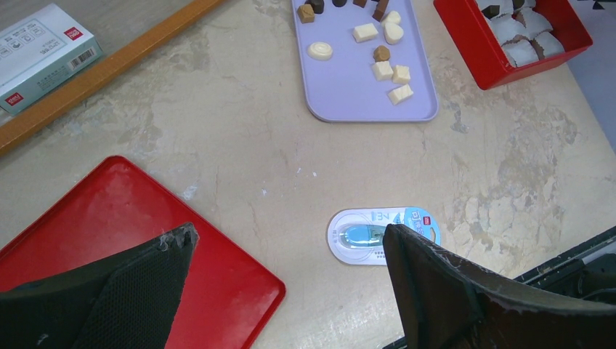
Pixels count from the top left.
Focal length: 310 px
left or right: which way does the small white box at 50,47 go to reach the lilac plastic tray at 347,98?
right

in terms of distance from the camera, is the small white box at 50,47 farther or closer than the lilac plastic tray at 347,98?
closer

